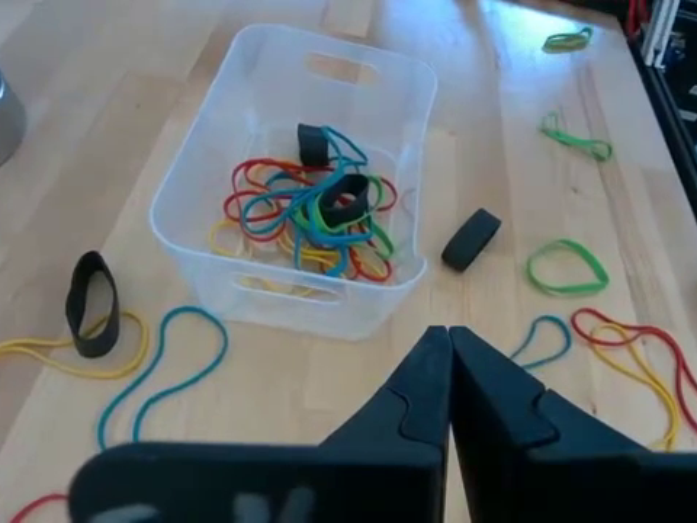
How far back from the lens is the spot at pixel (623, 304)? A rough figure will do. 34 cm
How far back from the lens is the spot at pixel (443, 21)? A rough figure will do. 53 cm
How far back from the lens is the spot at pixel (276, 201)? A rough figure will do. 34 cm
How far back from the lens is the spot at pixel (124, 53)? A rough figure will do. 42 cm
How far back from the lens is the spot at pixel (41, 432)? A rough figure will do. 25 cm
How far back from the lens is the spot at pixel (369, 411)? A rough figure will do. 7 cm
